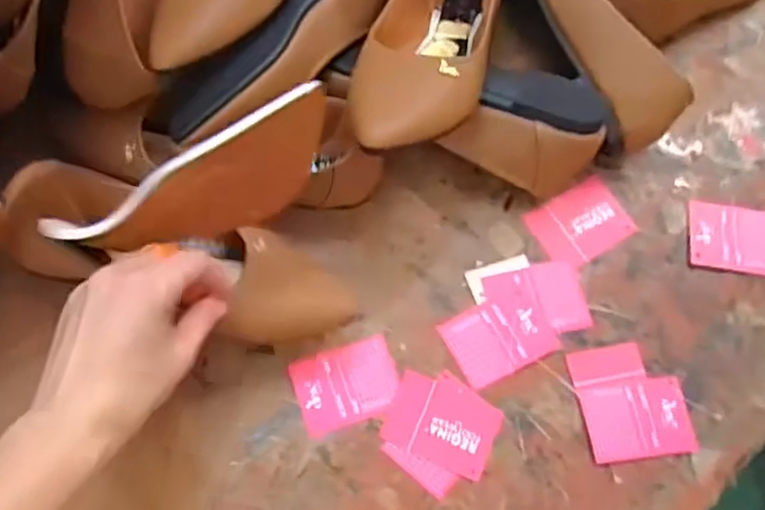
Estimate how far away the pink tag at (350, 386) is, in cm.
48.2
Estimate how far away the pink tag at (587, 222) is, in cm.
52.8
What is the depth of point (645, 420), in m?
0.482
